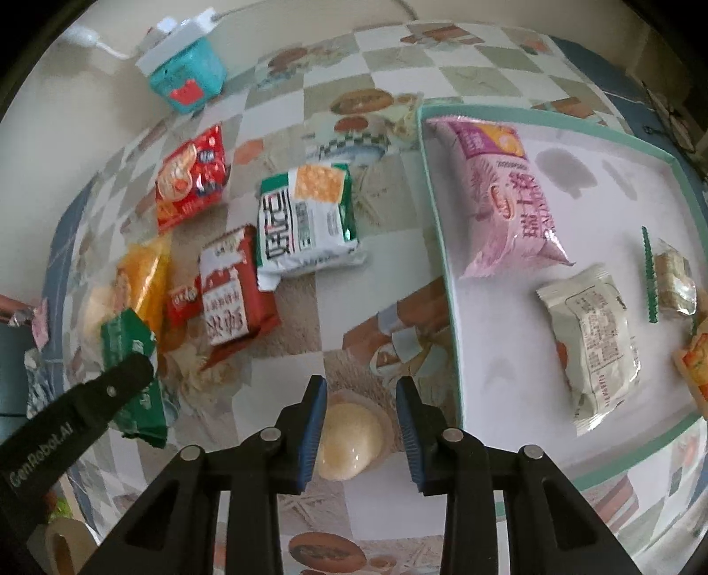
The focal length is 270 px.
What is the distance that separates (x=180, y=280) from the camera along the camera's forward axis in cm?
17.8

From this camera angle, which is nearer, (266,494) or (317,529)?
(266,494)

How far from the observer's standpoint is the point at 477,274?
0.394ft

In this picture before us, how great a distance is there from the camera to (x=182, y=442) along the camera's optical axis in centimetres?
15.6

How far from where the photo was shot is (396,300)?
5.72 inches

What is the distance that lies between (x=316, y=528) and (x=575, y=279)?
0.715 ft

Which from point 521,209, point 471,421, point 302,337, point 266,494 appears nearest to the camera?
point 266,494

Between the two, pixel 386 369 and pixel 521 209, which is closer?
pixel 521 209

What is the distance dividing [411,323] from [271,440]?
0.308ft

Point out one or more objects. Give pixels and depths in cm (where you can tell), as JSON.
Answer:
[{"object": "pale yellow jelly cup", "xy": [349, 437], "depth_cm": 12.1}, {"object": "teal tray", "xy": [447, 283], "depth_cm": 11.4}, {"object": "pink packet", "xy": [505, 194], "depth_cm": 10.6}, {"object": "white packet", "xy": [593, 340]}]

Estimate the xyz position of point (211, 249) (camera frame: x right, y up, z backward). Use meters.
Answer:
(-0.089, 0.037, -0.145)

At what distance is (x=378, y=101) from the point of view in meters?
0.175

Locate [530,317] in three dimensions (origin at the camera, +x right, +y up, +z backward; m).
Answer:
(0.093, -0.003, -0.127)

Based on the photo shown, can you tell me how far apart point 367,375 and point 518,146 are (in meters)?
0.152

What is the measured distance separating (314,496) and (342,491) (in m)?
0.018

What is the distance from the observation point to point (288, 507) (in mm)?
135

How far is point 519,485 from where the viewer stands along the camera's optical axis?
0.055m

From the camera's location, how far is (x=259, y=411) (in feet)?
0.488
